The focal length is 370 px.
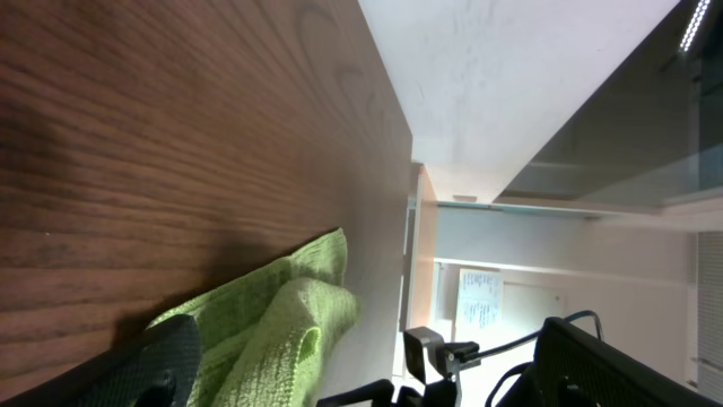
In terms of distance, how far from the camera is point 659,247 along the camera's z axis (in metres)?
2.872

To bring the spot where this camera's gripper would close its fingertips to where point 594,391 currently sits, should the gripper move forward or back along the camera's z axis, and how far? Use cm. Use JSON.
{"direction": "back", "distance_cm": 2.4}

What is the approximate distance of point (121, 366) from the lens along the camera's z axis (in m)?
0.068

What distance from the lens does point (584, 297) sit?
3.070m

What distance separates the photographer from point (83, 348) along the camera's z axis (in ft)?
0.426

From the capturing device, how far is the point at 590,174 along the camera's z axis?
9.849 ft

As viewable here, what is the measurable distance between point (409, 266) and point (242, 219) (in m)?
1.148

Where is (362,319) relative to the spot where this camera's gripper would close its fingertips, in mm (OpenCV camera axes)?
(-3, 152, 496)

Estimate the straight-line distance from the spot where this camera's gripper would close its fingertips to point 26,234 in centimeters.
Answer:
10.5

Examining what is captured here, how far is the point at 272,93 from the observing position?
0.817ft

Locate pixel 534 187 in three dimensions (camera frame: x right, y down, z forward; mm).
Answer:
(1459, -147, 3132)

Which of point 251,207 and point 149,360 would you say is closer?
point 149,360

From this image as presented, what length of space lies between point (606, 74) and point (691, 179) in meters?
3.050

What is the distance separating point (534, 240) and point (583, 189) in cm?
56.7

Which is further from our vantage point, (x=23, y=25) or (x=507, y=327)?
(x=507, y=327)

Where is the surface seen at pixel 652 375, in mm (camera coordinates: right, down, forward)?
(49, 29, 62)

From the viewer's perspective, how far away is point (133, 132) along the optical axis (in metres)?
0.144

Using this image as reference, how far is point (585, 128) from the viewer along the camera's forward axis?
3070 mm

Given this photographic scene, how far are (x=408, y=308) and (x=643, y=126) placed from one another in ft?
9.380

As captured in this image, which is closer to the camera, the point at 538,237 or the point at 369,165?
the point at 369,165

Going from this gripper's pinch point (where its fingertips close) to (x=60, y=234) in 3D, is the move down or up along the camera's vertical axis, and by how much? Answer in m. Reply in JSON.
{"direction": "up", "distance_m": 0.024}

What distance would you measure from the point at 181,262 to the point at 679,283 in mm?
3732

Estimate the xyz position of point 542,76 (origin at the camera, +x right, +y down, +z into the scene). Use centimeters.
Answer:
(30.1, -21.6, 61.6)

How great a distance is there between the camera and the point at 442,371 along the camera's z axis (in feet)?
1.057

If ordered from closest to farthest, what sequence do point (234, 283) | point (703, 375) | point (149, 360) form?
point (149, 360) → point (234, 283) → point (703, 375)

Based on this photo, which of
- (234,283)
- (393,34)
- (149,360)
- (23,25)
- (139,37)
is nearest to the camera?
(149,360)

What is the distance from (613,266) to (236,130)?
353.6 cm
